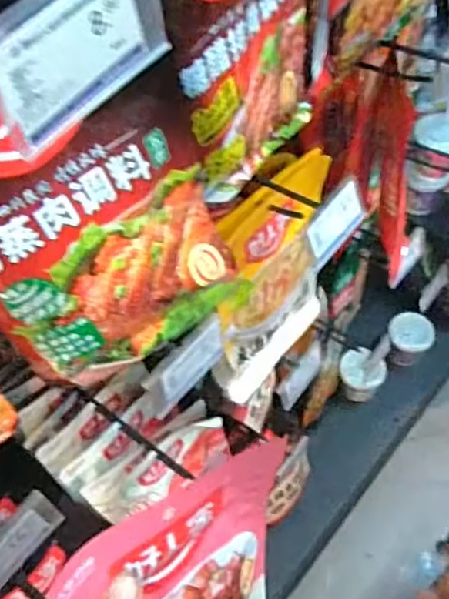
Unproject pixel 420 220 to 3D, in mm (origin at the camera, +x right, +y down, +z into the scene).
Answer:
(389, -156, 1211)

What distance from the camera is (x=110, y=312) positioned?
393 mm

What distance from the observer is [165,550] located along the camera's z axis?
0.339 m

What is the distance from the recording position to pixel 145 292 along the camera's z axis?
39.6cm

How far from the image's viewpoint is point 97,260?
14.49 inches

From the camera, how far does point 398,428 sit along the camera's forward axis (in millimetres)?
1266

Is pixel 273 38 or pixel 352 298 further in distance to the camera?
pixel 352 298

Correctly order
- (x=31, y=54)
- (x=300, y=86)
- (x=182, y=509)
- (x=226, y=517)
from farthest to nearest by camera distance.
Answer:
(x=300, y=86) → (x=226, y=517) → (x=182, y=509) → (x=31, y=54)

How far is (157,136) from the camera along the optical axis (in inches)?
13.72

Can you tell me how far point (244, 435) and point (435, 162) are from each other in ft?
1.990

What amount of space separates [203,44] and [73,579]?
32.2cm

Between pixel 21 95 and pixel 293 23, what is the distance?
0.323 m

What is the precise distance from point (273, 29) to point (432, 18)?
1.929 ft

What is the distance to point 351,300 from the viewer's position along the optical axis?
1.241 metres

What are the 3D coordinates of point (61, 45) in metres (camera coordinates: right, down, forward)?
(-0.058, -0.090, 0.216)

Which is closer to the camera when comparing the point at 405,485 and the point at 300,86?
the point at 300,86

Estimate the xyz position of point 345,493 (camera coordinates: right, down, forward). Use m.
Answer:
(0.239, 0.384, 1.203)

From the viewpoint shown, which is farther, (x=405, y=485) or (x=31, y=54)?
(x=405, y=485)

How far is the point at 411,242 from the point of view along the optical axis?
0.815 meters

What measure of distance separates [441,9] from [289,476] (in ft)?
2.632

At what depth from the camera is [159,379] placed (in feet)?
1.389

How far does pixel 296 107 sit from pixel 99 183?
0.257 meters

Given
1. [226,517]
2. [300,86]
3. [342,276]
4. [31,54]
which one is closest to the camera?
[31,54]
